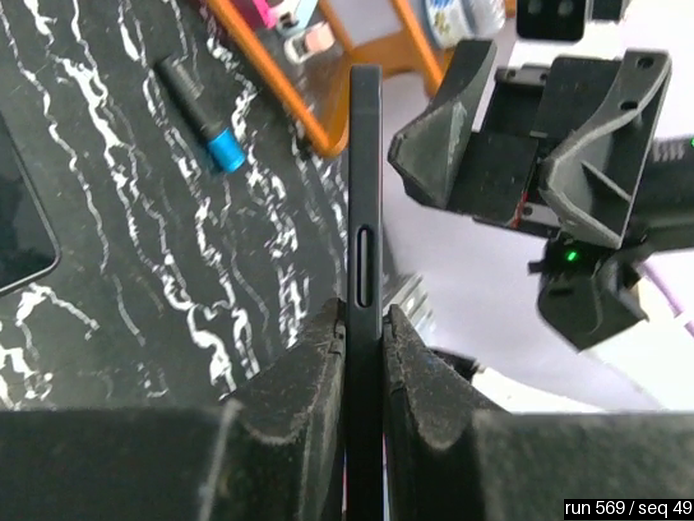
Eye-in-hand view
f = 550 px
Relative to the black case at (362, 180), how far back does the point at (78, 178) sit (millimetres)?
250
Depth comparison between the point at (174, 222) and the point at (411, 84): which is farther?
point at (411, 84)
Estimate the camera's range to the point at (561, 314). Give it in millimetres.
390
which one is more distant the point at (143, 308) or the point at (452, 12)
point at (452, 12)
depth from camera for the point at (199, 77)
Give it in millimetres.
486
